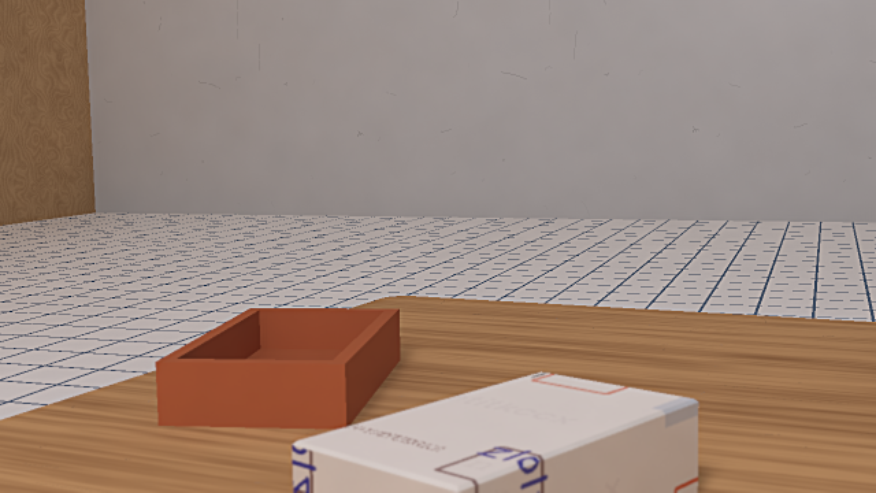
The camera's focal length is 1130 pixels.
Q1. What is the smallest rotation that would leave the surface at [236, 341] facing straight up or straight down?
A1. 90 degrees

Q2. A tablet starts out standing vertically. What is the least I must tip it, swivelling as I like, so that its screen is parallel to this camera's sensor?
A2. 6 degrees

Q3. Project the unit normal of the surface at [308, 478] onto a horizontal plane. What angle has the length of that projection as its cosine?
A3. 0 degrees

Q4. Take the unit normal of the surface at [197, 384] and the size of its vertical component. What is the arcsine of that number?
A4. 0 degrees

